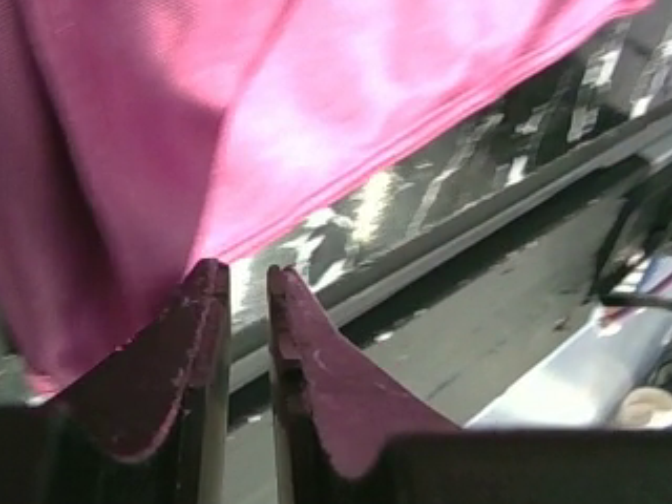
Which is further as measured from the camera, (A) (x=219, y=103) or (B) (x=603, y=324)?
(B) (x=603, y=324)

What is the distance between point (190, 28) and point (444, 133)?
12.4 cm

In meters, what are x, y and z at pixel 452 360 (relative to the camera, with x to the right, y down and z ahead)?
(0.050, 0.047, 0.371)

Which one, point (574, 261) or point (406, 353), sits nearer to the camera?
point (406, 353)

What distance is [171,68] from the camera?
0.14 m

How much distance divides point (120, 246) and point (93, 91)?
30mm

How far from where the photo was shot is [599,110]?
13.39 inches

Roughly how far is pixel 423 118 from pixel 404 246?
2.81 inches

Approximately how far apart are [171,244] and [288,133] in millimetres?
42

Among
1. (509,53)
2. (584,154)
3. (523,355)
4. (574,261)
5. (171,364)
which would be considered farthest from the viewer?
(523,355)

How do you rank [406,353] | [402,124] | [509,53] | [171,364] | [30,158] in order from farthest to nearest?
[406,353]
[509,53]
[402,124]
[30,158]
[171,364]

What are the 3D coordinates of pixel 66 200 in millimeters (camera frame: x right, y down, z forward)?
(-47, -9, 139)

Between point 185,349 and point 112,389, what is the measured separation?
0.052 ft

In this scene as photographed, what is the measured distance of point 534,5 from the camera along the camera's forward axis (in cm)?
23.6

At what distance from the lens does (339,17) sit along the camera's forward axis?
0.17 metres

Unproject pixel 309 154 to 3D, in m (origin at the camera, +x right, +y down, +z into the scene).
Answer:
(-0.006, -0.023, 0.190)

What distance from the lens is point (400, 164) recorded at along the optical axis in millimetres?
239

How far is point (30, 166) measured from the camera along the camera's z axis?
12.9 centimetres

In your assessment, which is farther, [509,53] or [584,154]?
[584,154]

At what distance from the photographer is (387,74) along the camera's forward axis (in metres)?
0.20

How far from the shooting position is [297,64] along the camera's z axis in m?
0.17

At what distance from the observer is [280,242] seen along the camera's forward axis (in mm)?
214

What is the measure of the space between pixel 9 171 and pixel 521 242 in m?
0.27
